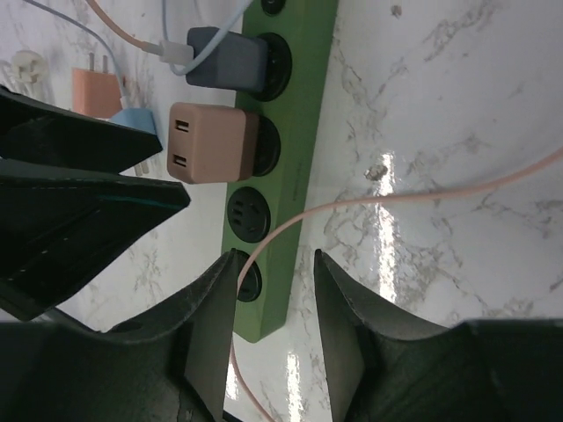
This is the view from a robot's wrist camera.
More than 2 cm wide: is that true of the pink plug at <211, 142>? Reply YES or NO.
YES
Let me check the distance from the pink plug at <211, 142> to the loose orange plug at <93, 89>. In cm, please. Digits only.
21.1
what is distance of the loose orange plug at <93, 89> to the camera
In cm, please. Digits only.
31.6
